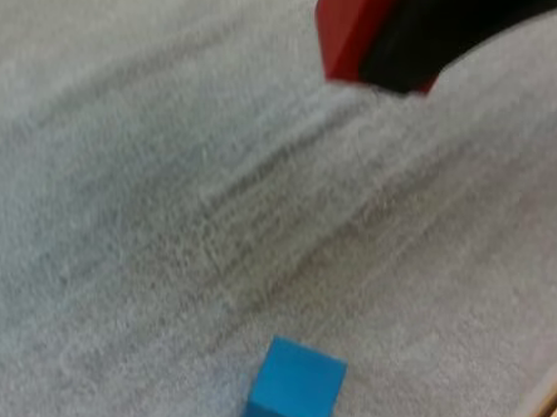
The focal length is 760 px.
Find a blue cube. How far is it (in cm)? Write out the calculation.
Location: (304, 410)
Edge pixels: (255, 383), (330, 412)
Apparent size = sqrt((330 - 255)**2 + (412 - 383)**2) = 80 px
Actual size ~ 3.2 cm
Depth = focal length * actual size / apparent size = 760 * 3.2 / 80 = 30.4 cm
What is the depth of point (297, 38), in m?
0.446
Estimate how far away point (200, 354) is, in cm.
35.1
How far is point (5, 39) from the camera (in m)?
0.421
